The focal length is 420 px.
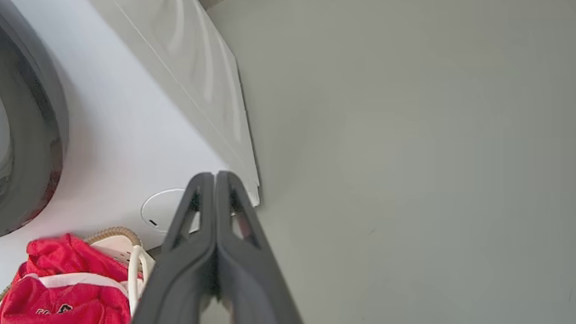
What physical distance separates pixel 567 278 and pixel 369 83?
1.191ft

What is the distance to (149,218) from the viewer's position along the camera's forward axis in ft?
1.966

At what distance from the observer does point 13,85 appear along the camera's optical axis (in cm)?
36.4

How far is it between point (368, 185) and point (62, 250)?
43.2 centimetres

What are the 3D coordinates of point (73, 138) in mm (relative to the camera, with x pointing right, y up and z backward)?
(-258, 26, -470)

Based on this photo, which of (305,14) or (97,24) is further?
(305,14)

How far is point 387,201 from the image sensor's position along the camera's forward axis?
0.567m

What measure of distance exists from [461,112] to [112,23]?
45.6 cm

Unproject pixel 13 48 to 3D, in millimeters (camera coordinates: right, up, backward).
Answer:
(-252, 103, -338)

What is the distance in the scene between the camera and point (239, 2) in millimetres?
1076

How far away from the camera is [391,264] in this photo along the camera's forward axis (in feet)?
1.703

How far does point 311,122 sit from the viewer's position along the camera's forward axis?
2.313ft

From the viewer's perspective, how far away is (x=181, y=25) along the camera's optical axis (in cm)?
61.1

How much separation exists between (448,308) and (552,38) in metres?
0.385

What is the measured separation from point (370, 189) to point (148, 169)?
29.3 cm

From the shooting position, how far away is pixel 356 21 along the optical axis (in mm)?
810

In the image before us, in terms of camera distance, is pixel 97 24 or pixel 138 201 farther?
pixel 138 201

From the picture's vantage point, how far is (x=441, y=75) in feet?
2.129

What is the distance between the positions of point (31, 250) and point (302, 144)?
44.4 centimetres

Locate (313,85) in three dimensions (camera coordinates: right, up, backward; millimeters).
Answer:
(43, 136, -758)

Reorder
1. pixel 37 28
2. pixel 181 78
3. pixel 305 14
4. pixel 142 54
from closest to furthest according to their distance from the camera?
pixel 37 28 → pixel 142 54 → pixel 181 78 → pixel 305 14

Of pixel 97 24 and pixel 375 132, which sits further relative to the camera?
pixel 375 132

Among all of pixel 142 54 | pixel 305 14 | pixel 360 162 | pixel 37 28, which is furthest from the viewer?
pixel 305 14
